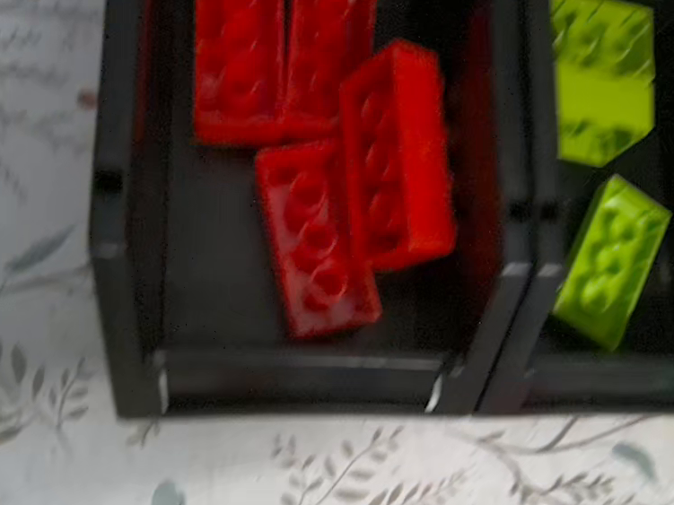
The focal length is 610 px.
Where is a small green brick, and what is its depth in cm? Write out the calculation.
Position in the image: (626, 222)
Endpoints: (583, 332), (638, 190)
Apparent span = √((638 − 583)² + (332 − 190)²) = 152 px
Real span ≈ 6.5 cm
Depth = focal length × real span / apparent span = 610 × 6.5 / 152 = 26.1 cm
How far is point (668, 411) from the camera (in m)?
0.232
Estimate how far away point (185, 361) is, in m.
0.183
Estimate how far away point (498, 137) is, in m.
0.179
